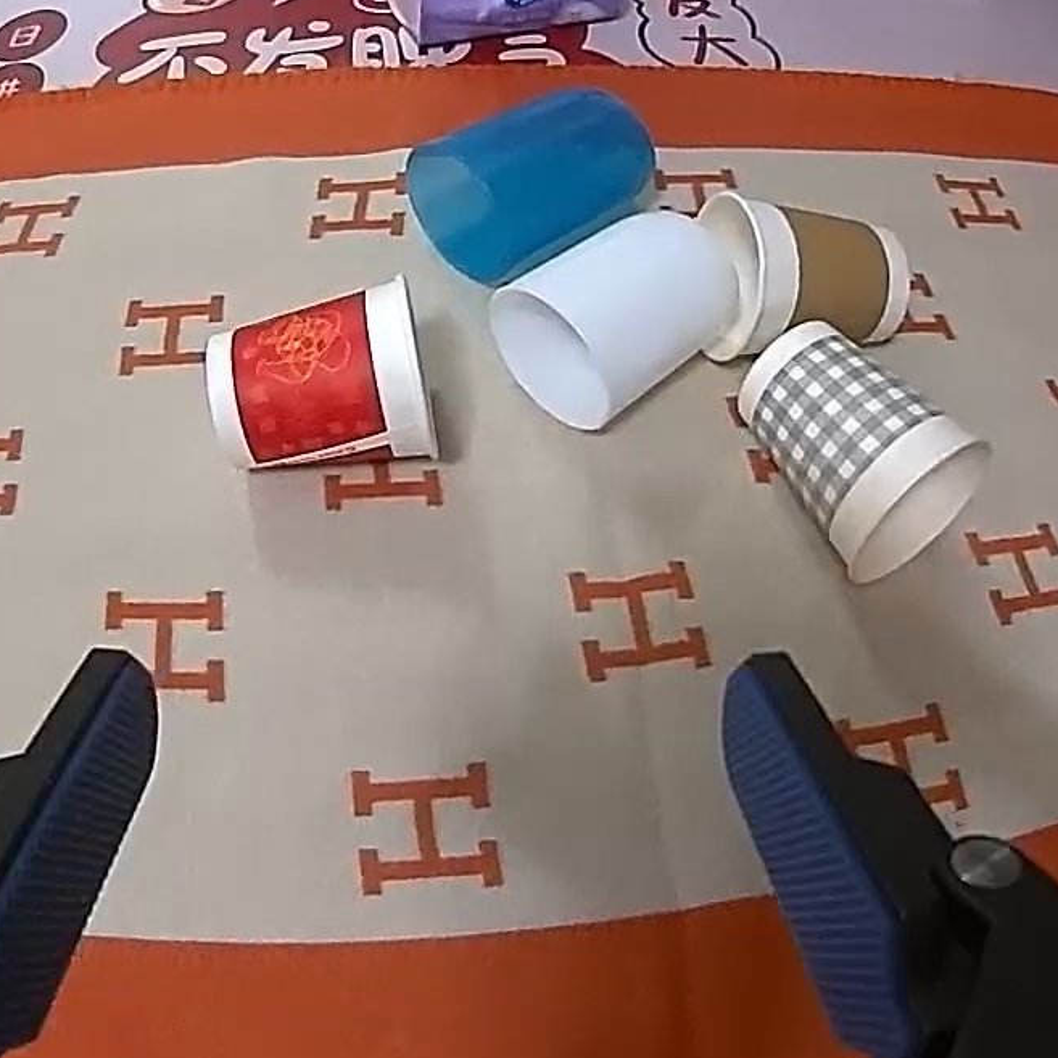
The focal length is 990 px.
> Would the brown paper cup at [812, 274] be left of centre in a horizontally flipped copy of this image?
Yes
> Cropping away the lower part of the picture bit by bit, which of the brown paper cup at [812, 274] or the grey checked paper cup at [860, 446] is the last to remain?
The brown paper cup
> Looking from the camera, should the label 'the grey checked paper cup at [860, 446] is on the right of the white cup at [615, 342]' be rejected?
No
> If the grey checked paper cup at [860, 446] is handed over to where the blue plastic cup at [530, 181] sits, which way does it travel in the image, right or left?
Left
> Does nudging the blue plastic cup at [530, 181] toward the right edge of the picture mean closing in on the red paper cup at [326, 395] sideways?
No
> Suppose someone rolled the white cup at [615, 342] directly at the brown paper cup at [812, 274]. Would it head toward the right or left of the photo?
Right
